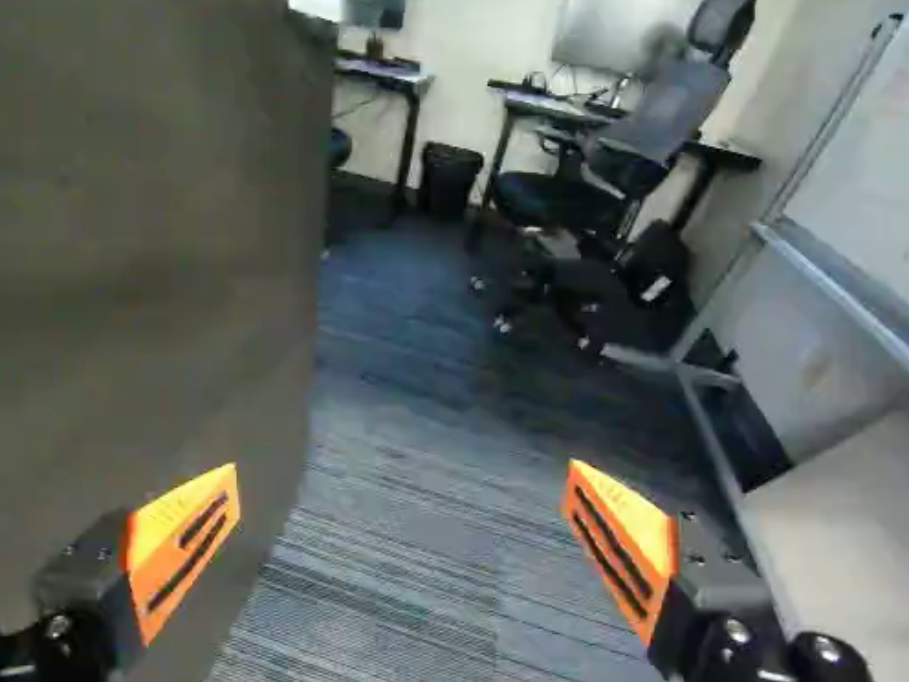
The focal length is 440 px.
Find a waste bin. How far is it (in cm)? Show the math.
Pixel: (449, 180)
Opposite edges: (420, 178), (472, 188)
Size in the image = √((472 − 420)² + (188 − 178)²) = 53 px
Real size ≈ 32.3 cm
Depth = focal length × real size ÷ size in the image = 440 × 32.3 ÷ 53 = 268.2 cm
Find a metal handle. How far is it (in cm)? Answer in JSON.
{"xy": [319, 0], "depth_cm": 43.2}
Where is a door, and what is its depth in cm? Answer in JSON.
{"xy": [30, 285], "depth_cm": 26.4}
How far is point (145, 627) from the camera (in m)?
0.12
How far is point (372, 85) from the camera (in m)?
2.65
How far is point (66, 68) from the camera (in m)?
0.25
